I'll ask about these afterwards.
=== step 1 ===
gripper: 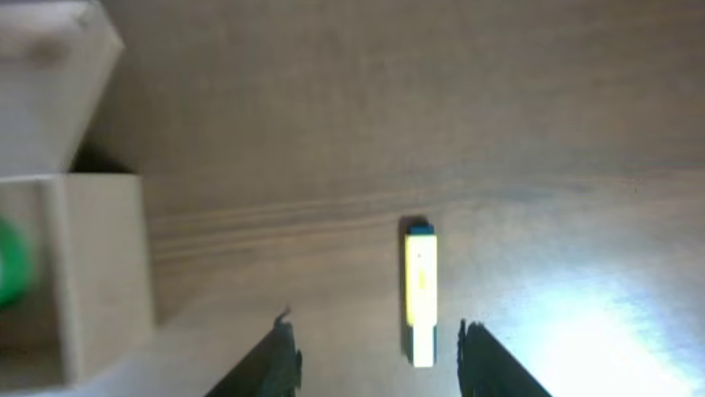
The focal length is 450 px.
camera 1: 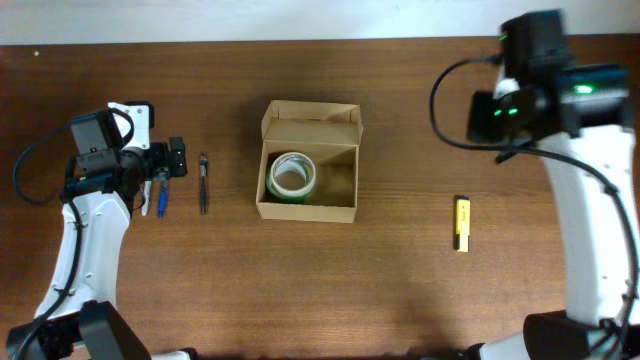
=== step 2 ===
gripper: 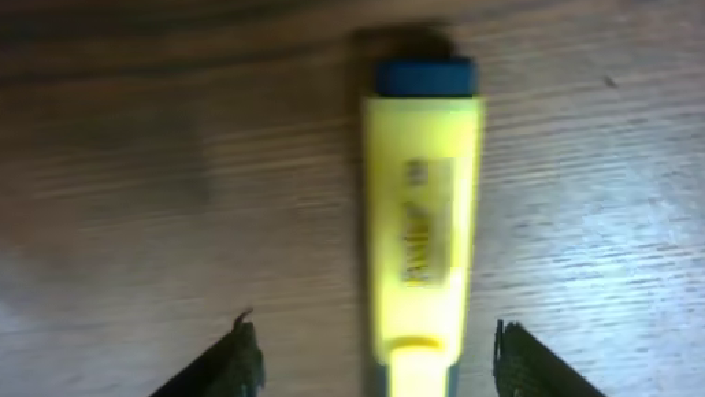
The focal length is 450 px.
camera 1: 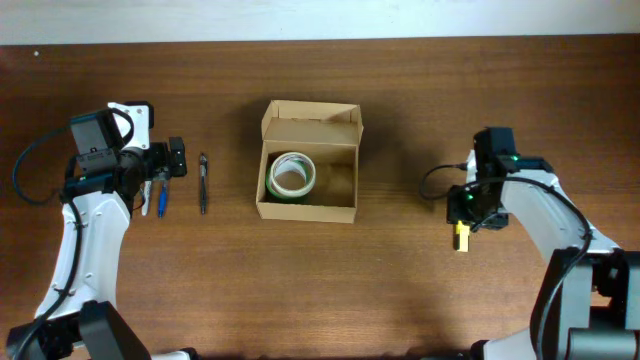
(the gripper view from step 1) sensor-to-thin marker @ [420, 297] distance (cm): 36.5
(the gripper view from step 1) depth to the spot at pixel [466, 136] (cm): 37.1
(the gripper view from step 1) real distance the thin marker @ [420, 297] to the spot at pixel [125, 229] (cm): 23.8
